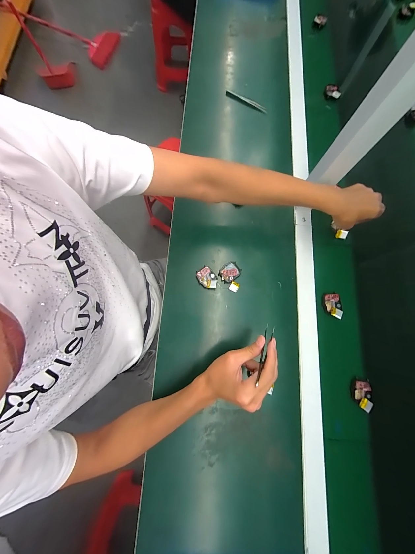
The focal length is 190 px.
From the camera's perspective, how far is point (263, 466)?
37.1 centimetres

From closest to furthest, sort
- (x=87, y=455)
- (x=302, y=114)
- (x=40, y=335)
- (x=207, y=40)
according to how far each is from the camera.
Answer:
(x=40, y=335)
(x=87, y=455)
(x=302, y=114)
(x=207, y=40)

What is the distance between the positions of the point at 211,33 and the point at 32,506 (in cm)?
212.3

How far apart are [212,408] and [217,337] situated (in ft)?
0.452

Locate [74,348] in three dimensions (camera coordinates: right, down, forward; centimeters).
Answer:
(-17.6, 9.4, 25.4)

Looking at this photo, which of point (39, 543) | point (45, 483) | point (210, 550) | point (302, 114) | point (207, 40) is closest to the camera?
point (45, 483)

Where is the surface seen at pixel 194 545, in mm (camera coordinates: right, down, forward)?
(-24, 488, 350)

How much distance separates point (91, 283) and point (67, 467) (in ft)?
0.865

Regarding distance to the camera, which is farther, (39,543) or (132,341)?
(39,543)

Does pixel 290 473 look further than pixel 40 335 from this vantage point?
Yes

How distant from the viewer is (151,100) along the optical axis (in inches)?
57.63

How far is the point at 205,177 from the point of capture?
1.016ft

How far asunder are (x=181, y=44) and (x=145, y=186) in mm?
1888

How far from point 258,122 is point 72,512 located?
5.780ft

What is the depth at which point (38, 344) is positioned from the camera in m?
0.202

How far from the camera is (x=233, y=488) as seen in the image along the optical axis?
0.363 m

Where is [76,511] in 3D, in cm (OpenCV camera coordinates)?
(-61.5, 110.4, 90.5)

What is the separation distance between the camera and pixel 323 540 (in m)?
0.344

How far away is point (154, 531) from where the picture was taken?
34.1 cm

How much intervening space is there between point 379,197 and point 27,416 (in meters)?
0.634

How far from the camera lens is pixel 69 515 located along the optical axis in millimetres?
901

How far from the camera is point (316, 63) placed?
2.202ft

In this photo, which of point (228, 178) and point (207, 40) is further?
point (207, 40)
